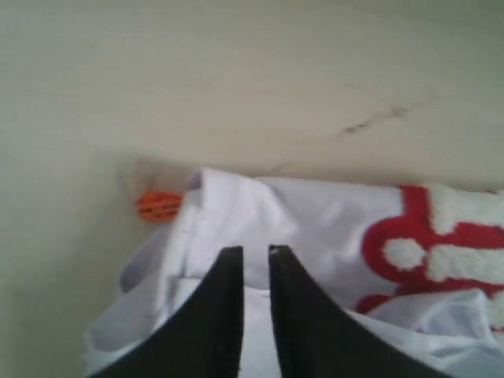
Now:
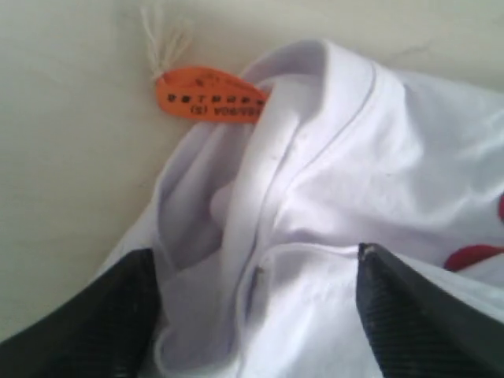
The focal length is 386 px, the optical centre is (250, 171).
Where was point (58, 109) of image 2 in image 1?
[84, 227]
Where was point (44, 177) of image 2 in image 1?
[76, 267]
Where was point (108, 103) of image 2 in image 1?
[108, 221]
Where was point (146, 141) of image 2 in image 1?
[129, 240]
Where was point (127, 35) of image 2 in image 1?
[117, 183]
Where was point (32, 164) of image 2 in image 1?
[71, 260]
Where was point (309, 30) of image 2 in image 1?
[216, 163]
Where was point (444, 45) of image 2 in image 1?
[306, 157]
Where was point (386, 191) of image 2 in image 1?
hidden
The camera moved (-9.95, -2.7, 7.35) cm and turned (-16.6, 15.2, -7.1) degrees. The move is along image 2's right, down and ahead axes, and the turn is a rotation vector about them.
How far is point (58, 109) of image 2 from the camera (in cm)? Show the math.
Match in image 1: (84, 227)
Lens distortion: small
With the camera's turn undone = (84, 227) rotated by (16.6, -15.2, 7.1) degrees = (-59, 82)
Disparity in x = -59 - 58 = -117 px
Pixels from centre = -59 - 250 = -309 px
Depth = (focal length * move right - pixels from centre * move ahead) / disparity = (386 * (-9.95) - (-309) * 7.35) / (-117) = (-3840.7 - (-2271.15)) / (-117) = -1569.55 / (-117) = 13.4 cm
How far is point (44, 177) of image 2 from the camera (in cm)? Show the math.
Match in image 1: (76, 267)
Lens distortion: small
With the camera's turn undone = (76, 267) rotated by (16.6, -15.2, 7.1) degrees = (-67, 127)
Disparity in x = -67 - 44 = -111 px
Pixels from centre = -67 - 250 = -317 px
Depth = (focal length * move right - pixels from centre * move ahead) / disparity = (386 * (-9.95) - (-317) * 7.35) / (-111) = (-3840.7 - (-2329.95)) / (-111) = -1510.75 / (-111) = 13.6 cm
